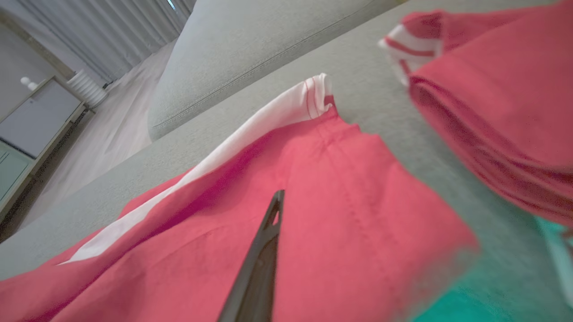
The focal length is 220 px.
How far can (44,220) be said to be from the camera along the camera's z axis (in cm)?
29.2

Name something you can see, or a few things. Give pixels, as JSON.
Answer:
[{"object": "red cloth", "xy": [358, 214]}]

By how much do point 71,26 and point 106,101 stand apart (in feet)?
3.658

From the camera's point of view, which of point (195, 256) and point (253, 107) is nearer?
point (195, 256)

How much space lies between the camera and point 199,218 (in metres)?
0.113

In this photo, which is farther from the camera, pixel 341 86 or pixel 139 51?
pixel 139 51

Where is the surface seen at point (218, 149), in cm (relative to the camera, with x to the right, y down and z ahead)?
(-3.7, -1.6, 12.1)

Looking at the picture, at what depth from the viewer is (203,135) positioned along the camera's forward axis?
22.1 centimetres

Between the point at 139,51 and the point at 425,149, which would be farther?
the point at 139,51

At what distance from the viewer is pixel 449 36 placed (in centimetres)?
9.9

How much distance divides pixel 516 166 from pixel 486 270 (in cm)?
3.7

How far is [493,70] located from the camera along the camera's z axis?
77mm

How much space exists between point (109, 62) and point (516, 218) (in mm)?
4084

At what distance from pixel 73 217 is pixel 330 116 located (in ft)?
0.996

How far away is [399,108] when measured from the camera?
0.435ft

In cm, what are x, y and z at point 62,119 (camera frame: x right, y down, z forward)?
(-210.2, -55.5, 196.9)

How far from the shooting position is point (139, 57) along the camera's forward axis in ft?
9.634

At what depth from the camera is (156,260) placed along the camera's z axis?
0.339 feet
